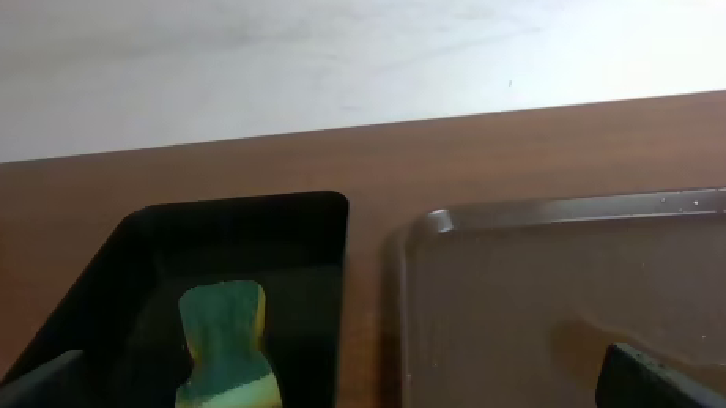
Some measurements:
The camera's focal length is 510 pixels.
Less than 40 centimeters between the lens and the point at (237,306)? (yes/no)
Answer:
Yes.
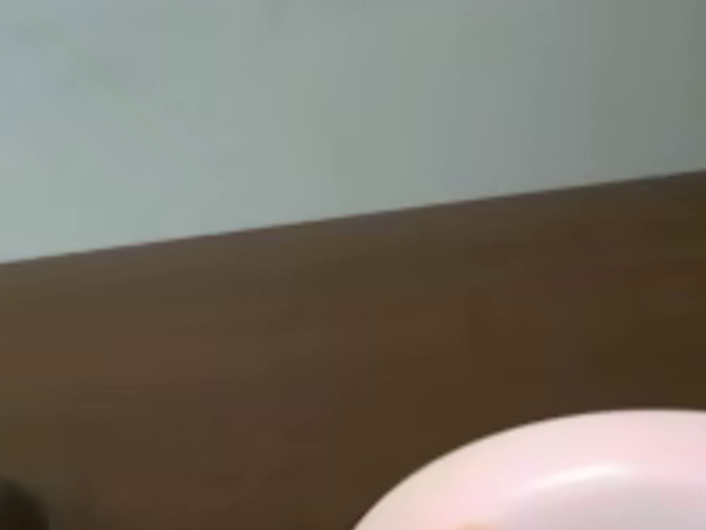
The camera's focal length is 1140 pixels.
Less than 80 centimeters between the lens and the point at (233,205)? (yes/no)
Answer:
Yes.
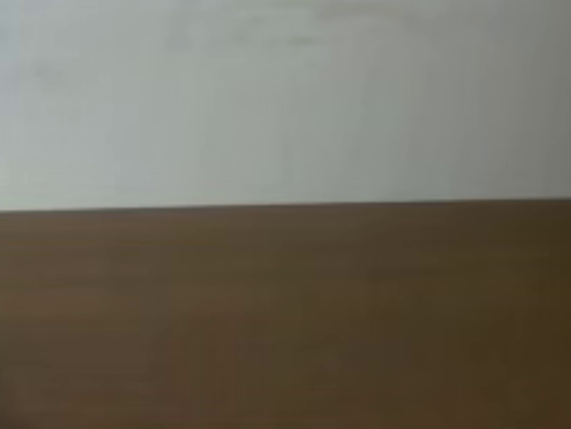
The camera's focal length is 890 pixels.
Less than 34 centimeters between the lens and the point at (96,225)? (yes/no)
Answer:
No.
